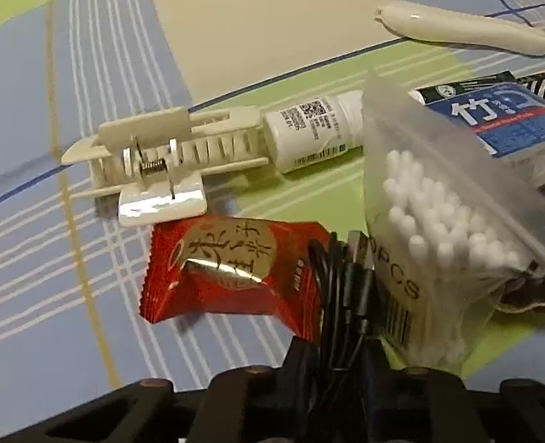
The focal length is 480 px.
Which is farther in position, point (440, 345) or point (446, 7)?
point (446, 7)

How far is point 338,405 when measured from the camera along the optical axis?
0.128m

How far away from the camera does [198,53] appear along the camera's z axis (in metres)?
0.264

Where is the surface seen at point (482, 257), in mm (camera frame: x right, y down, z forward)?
(49, 8, 104)

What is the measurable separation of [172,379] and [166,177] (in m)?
0.078

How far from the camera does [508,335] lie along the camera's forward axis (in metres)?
0.168

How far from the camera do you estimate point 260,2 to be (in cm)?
28.7

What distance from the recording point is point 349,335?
0.138 metres

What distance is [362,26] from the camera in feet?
0.882

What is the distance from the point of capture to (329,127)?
19.9cm

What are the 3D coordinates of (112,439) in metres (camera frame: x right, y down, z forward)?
(-0.028, 0.036, 0.072)

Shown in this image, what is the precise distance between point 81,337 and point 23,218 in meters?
0.074

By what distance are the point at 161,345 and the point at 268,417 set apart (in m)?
0.095

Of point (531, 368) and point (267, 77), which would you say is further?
point (267, 77)

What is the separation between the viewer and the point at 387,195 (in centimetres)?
12.8

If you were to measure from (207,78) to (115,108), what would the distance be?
5.3cm

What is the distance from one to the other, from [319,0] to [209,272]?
0.204 metres

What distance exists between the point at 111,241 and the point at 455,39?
0.219m

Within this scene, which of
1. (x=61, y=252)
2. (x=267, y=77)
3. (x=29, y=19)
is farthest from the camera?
(x=29, y=19)

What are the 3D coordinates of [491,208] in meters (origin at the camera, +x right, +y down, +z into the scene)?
(0.051, -0.003, 0.104)

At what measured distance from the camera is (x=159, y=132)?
17.7 centimetres

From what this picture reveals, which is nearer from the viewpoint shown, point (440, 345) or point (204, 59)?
point (440, 345)

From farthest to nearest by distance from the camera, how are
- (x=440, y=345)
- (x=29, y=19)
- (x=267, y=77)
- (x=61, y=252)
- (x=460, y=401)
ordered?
(x=29, y=19), (x=267, y=77), (x=61, y=252), (x=440, y=345), (x=460, y=401)
